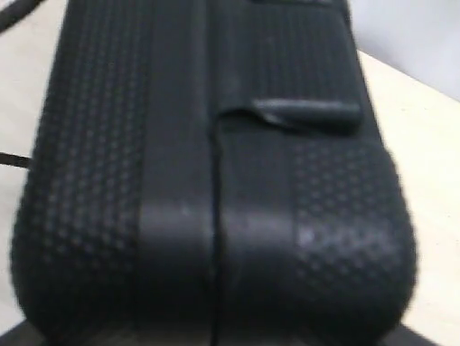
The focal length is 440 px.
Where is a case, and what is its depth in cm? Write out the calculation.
Position in the image: (211, 180)
Edge pixels: (16, 217), (409, 217)
Size in the image = 409 - 16 = 393 px
Real size ≈ 5.2 cm
Distance from the camera = focal length × real size / size in the image = 440 × 5.2 / 393 = 5.8 cm
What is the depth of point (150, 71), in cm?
6.6
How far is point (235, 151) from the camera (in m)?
0.06
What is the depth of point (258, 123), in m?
0.06
